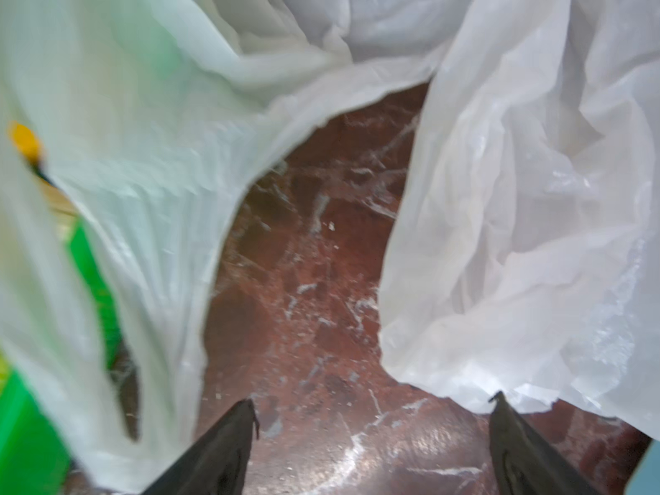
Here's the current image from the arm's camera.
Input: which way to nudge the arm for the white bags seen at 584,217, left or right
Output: Right
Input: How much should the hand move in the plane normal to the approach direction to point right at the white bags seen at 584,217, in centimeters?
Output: 11.2 cm to the right, 3.8 cm up
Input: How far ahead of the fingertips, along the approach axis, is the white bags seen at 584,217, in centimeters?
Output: 7.8 cm
